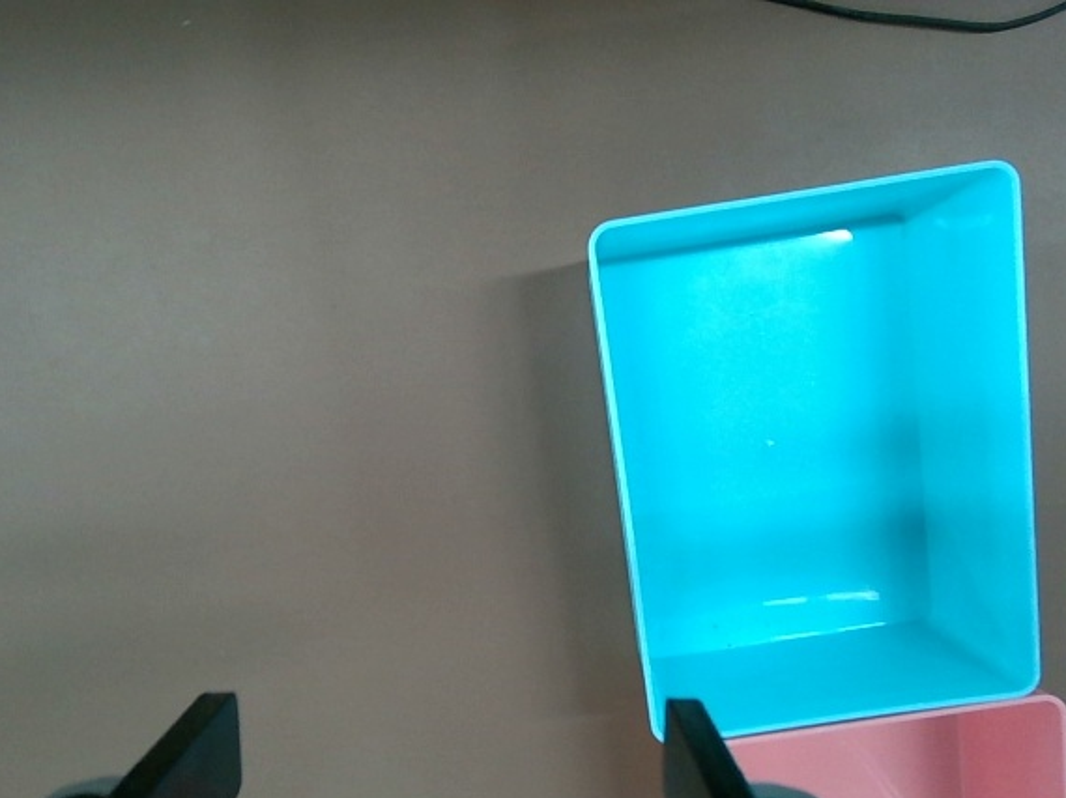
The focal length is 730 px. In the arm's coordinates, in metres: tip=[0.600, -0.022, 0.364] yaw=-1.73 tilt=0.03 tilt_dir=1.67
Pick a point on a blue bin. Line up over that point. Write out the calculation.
Blue bin: at (814, 346)
Where the gripper would land: (501, 470)
Gap right in the image: about 0.227 m
Gap up in the image: about 0.088 m
Image right, in the arm's axes = (cos(yaw), sin(yaw)) = (cos(-1.73), sin(-1.73)) = (-0.159, -0.987)
Image up, in the arm's axes = (-sin(yaw), cos(yaw)) = (0.987, -0.159)
Move = gap right * image right + gap up * image up = 0.227 * (-0.159, -0.987) + 0.088 * (0.987, -0.159) = (0.051, -0.238) m
New position = tip + move = (0.600, -0.022) + (0.051, -0.238) = (0.651, -0.260) m
Length of the move = sqrt(0.051^2 + (-0.238)^2) = 0.243 m
Lined up before the move (within 0.02 m)? 0.243 >= 0.02, so no
